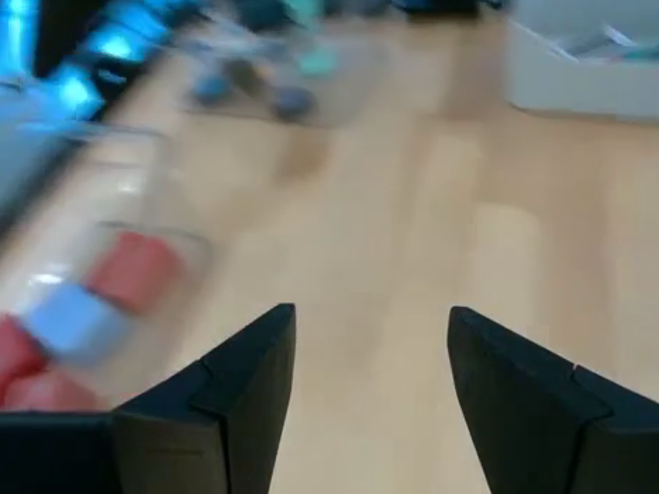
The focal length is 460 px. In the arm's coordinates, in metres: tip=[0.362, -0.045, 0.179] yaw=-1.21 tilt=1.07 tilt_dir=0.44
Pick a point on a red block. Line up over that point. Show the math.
Red block: at (3, 358)
Spot straight below the gripper: below the image
Error right in the image ≈ -0.274 m
Error up in the image ≈ 0.095 m
Image right, in the arm's axes = (cos(yaw), sin(yaw)) = (cos(-1.21), sin(-1.21)) = (0.353, -0.936)
Image up, in the arm's axes = (-sin(yaw), cos(yaw)) = (0.936, 0.353)
Move = error right × image right + error up × image up = -0.274 × (0.353, -0.936) + 0.095 × (0.936, 0.353) = (-0.008, 0.290) m
Target = tip + move = (0.362, -0.045) + (-0.008, 0.290) = (0.354, 0.245) m
Distance to move = √((-0.008)² + 0.290²) = 0.290 m
Already lined up (within 0.02 m)? 0.290 ≥ 0.02, so no
